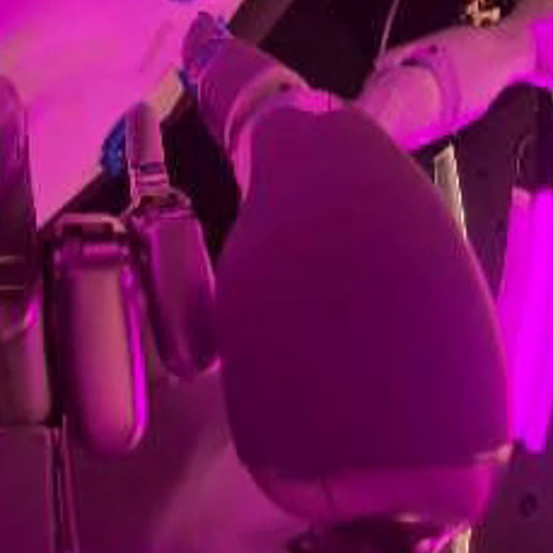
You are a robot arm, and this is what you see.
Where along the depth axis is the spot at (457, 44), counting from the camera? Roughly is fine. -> 14 inches
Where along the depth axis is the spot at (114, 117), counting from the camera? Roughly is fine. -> 10 inches
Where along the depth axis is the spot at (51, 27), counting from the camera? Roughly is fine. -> 4 inches
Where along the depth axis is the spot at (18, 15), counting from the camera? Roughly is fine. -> 3 inches
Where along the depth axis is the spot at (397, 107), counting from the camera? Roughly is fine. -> 14 inches
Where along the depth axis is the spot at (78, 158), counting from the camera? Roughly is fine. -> 10 inches
